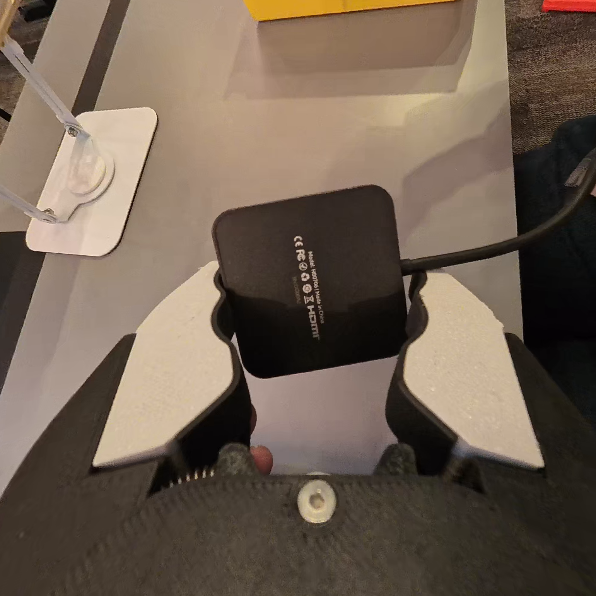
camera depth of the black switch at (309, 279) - 10.5 centimeters.
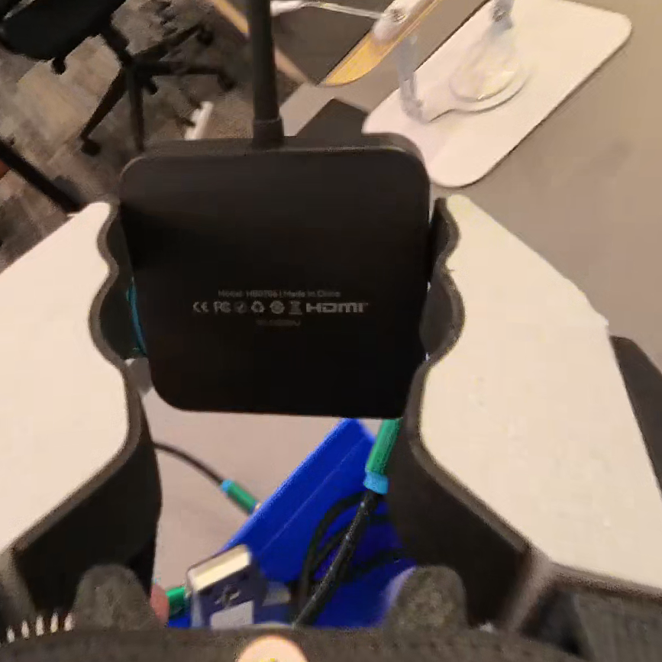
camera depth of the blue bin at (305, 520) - 41.4 centimeters.
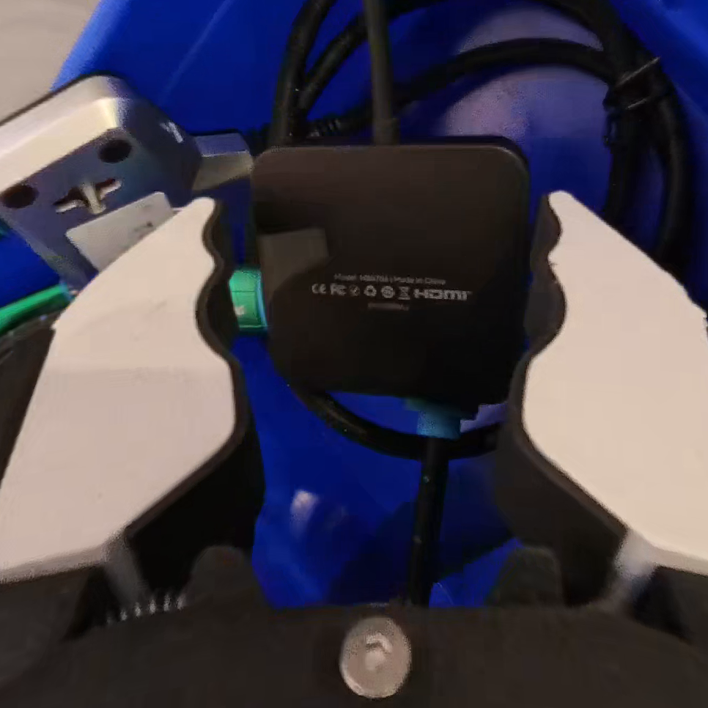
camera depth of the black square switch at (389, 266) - 12.8 centimeters.
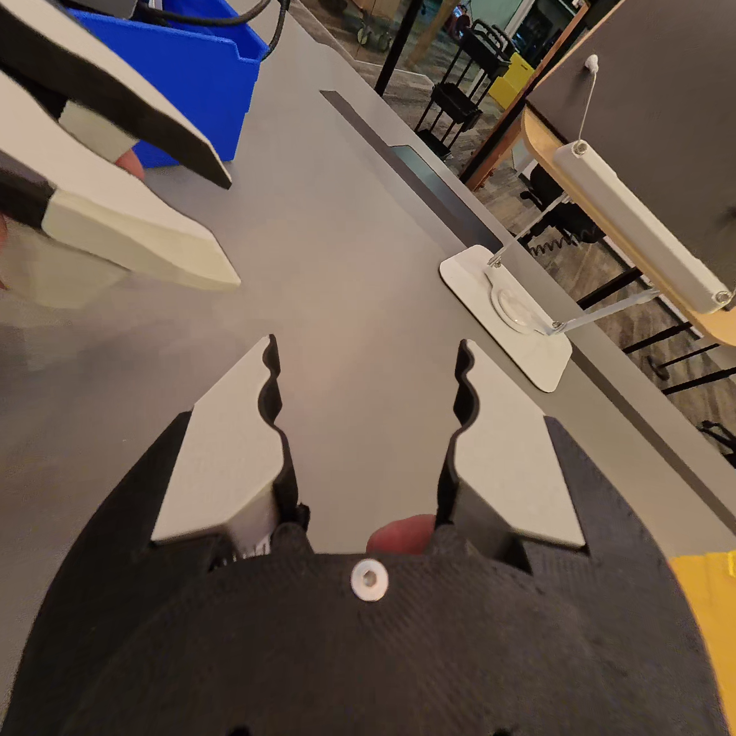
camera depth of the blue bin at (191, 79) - 22.9 centimeters.
